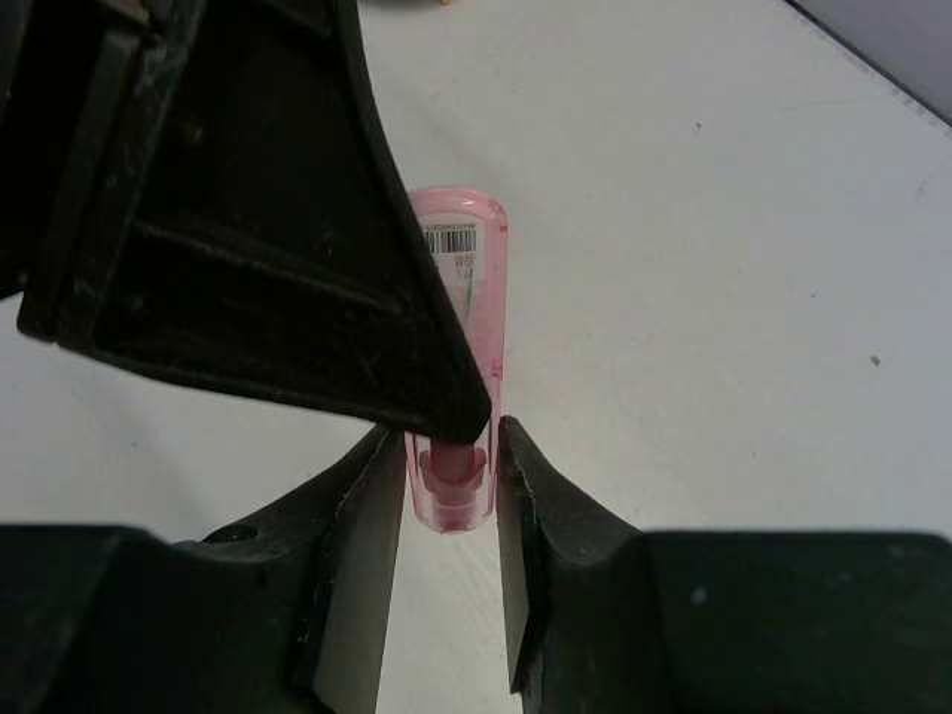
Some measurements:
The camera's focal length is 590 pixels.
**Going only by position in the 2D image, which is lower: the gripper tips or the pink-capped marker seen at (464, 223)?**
the gripper tips

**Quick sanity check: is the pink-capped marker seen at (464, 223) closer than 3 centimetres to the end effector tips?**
no

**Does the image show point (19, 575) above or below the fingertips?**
below

